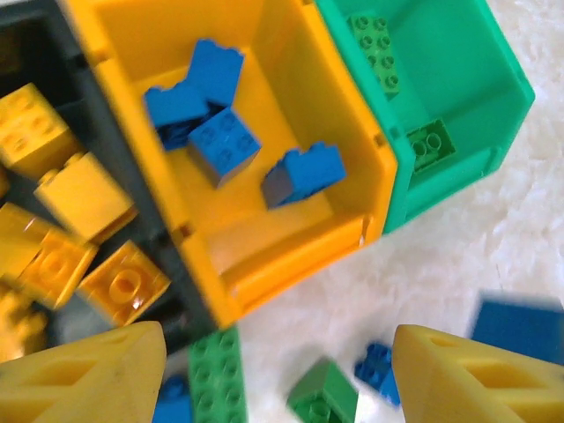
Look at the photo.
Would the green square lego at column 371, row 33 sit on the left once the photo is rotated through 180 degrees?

yes

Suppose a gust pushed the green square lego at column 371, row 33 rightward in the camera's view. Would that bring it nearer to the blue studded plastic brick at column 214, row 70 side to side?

no

